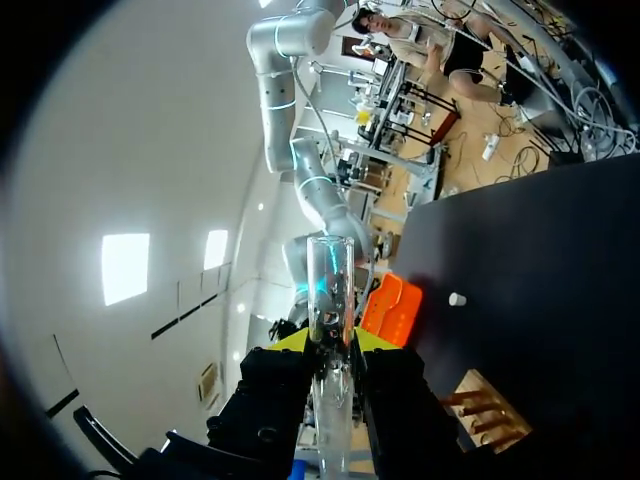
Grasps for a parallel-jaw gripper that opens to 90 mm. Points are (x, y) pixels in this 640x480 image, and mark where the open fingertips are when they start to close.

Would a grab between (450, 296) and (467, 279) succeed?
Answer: No

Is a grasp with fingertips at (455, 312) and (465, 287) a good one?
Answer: Yes

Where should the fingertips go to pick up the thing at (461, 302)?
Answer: [[458, 312], [463, 288]]

